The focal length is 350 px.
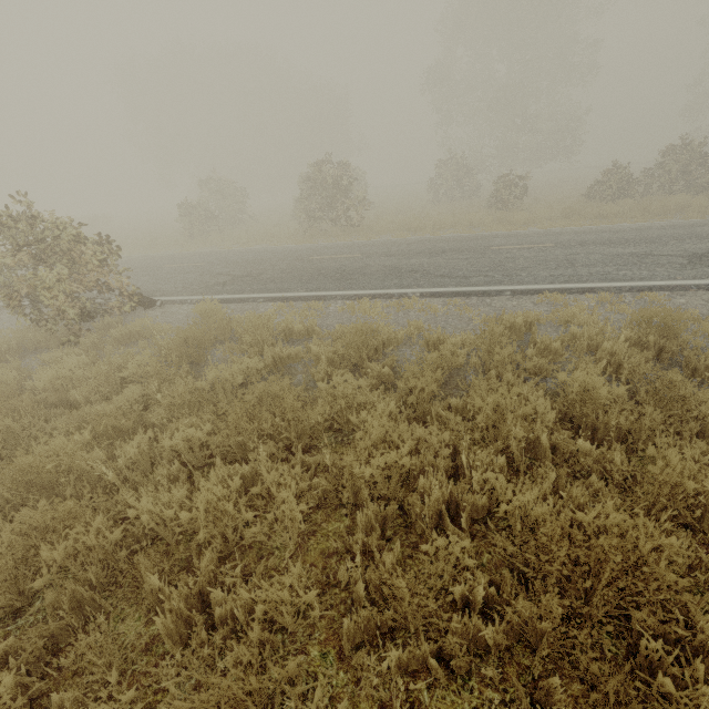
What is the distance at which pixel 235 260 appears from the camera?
1296 cm

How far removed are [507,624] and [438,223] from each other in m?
16.3

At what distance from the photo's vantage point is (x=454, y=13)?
3058 centimetres

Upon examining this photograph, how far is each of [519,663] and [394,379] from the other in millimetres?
3425

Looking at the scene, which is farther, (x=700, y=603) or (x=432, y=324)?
(x=432, y=324)

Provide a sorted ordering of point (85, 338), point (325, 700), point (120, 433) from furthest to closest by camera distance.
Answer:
1. point (85, 338)
2. point (120, 433)
3. point (325, 700)

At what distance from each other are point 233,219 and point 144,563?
24.5 metres

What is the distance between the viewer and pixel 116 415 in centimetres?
457

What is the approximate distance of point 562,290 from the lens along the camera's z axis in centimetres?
748

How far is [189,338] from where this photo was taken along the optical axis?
20.0 feet

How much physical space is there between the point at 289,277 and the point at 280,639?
8.86m

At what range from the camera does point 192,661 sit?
7.88 feet

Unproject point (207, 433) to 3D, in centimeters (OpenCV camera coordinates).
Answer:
(-180, 97, 436)

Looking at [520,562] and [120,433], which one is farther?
[120,433]

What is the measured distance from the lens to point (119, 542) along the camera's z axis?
9.55 feet

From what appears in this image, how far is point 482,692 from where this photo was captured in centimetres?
217

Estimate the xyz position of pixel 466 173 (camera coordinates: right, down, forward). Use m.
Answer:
(7.48, -12.05, 23.58)

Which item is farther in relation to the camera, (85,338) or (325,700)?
(85,338)

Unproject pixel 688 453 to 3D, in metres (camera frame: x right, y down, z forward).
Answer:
(2.57, 0.76, 2.72)

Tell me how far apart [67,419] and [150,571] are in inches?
125

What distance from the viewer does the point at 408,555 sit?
2.98 metres

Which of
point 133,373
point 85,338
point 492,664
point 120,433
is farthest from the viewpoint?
point 85,338
